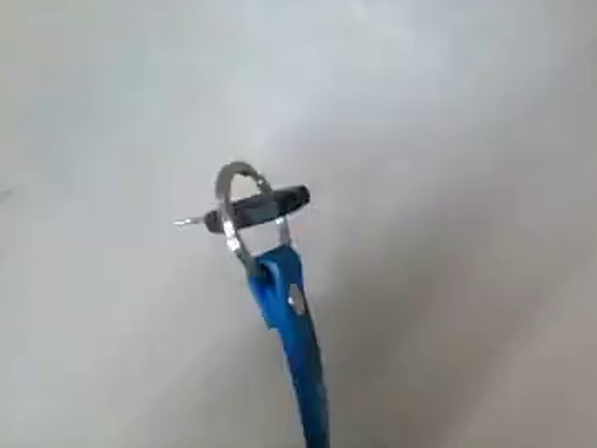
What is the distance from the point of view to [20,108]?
345mm

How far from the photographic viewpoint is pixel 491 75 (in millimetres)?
329

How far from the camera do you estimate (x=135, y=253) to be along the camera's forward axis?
352 mm

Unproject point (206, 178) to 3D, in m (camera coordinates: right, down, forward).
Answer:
(-0.047, -0.023, 0.344)

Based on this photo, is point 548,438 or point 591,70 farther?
point 548,438

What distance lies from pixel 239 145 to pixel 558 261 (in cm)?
18.2

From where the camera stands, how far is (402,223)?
341 mm

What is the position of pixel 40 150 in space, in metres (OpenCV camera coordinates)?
(-0.131, -0.037, 0.348)

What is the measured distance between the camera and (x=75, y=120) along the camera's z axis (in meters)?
0.344

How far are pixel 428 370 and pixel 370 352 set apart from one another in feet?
0.114

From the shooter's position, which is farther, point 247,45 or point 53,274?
point 53,274

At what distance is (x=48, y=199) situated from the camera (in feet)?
1.151

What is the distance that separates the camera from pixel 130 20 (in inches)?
13.25

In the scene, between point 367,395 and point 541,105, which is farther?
point 367,395

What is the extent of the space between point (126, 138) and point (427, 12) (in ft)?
0.542

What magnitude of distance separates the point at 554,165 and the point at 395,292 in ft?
0.357

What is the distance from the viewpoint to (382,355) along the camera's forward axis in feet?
1.153

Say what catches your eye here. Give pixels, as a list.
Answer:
- key (261, 203)
- blue strap (294, 352)
